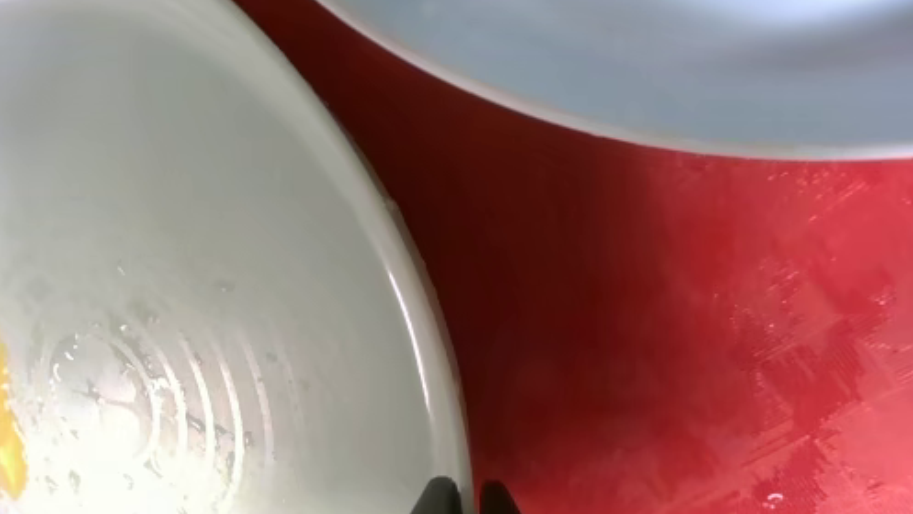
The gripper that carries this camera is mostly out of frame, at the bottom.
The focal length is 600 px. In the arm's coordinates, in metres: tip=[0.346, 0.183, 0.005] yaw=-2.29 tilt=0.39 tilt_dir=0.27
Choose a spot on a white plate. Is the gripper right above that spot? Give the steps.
White plate: at (146, 254)
Going straight down, the gripper lands at: (484, 474)
Error right in the image ~ -0.070 m
Error up in the image ~ 0.036 m
Image right, in the arm's axes = (cos(yaw), sin(yaw)) = (cos(-2.29), sin(-2.29)) = (-0.659, -0.752)
Image up, in the arm's axes = (-sin(yaw), cos(yaw)) = (0.752, -0.659)
Move = error right * image right + error up * image up = -0.070 * (-0.659, -0.752) + 0.036 * (0.752, -0.659) = (0.073, 0.029) m
New position = tip + move = (0.346, 0.183) + (0.073, 0.029) = (0.419, 0.212) m
Length of the move = sqrt(0.073**2 + 0.029**2) = 0.079 m
Lined up (within 0.02 m)? 0.079 >= 0.02, so no
